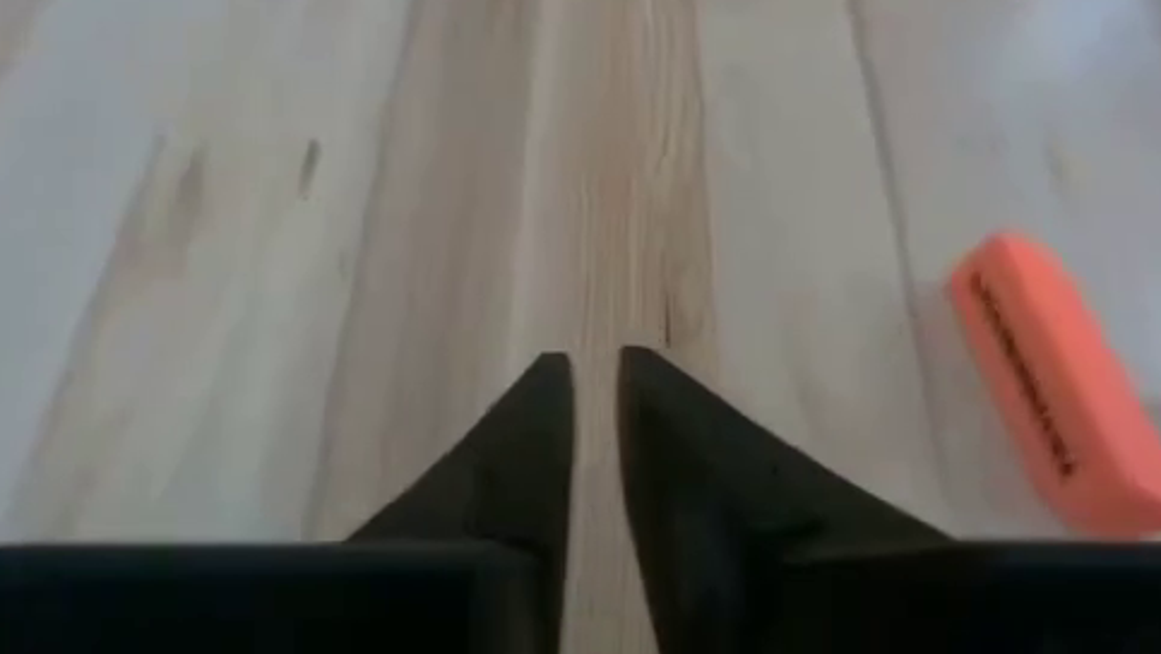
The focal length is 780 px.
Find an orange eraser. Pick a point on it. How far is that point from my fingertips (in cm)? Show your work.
Where the fingertips would meet: at (601, 388), depth ≈ 11.0 cm
Orange eraser: at (1114, 486), depth ≈ 14.6 cm
Ahead = object depth − fingertip depth = 14.6 − 11.0 = 3.6 cm
Right of the fingertips ≈ 10.1 cm
Down from the fingertips ≈ 2.6 cm
Straight-line distance = √(ahead² + right² + down²) = √(3.6² + 10.1² + 2.6²) = 11.0 cm
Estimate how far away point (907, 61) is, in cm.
21.3
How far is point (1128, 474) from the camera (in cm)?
14.7
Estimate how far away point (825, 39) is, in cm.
21.5
